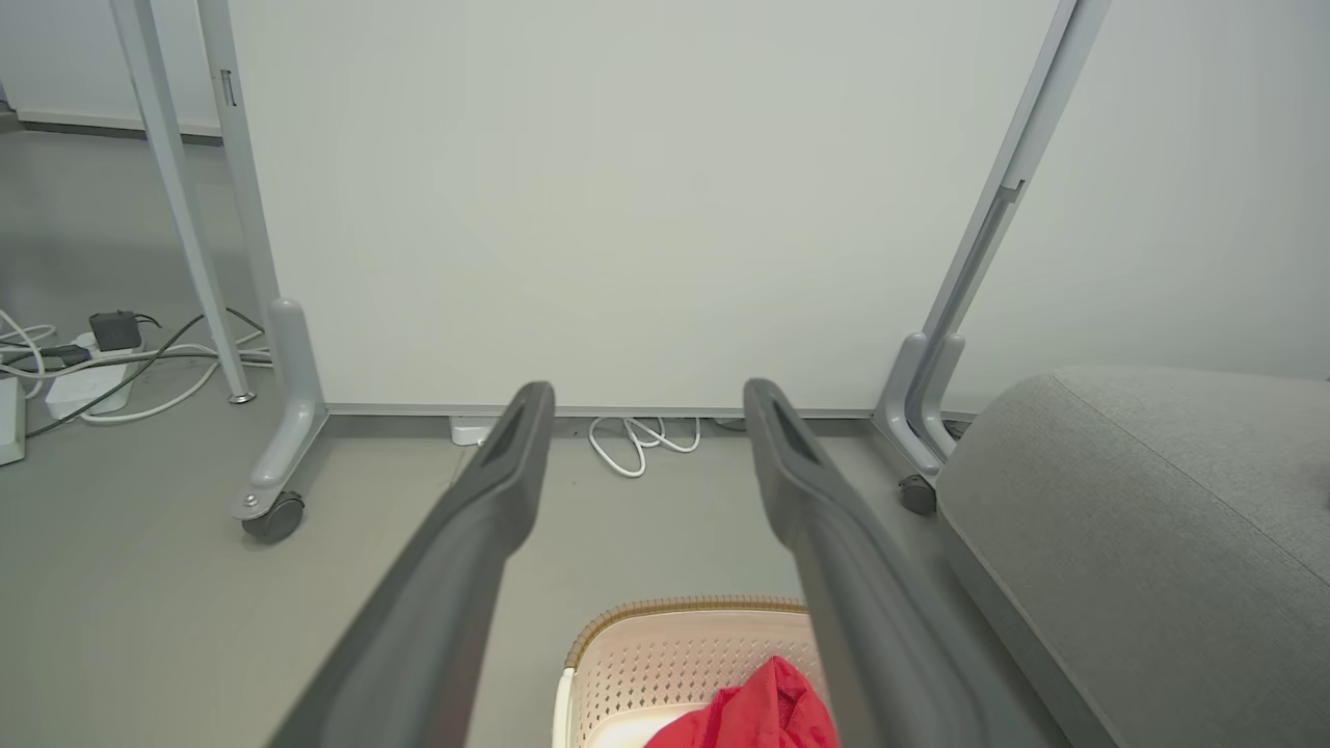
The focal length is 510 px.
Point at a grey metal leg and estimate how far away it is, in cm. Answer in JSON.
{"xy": [288, 334], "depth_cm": 66.5}
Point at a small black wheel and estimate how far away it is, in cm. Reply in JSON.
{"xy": [274, 523], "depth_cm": 60.2}
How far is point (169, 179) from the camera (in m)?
0.648
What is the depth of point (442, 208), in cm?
62.5
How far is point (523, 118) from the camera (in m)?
0.589
